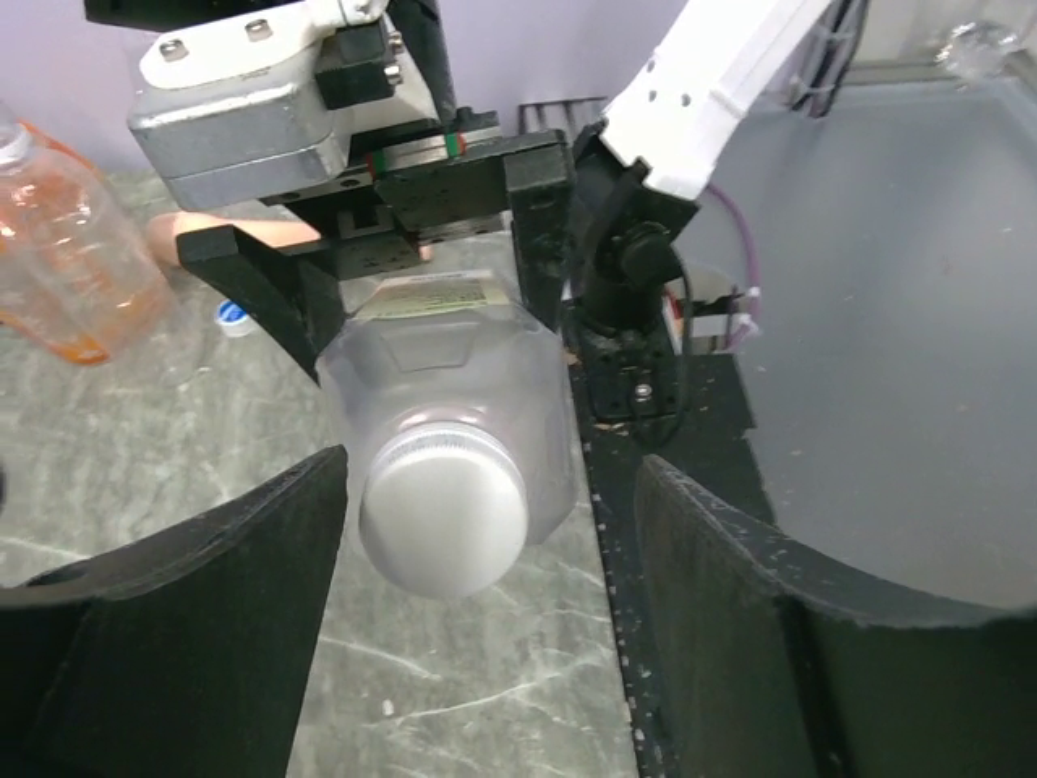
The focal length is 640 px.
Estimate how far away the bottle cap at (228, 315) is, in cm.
54.4
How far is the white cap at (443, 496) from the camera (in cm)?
14.7
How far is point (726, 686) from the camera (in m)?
0.086
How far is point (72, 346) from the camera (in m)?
0.459
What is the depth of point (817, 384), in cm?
46.8
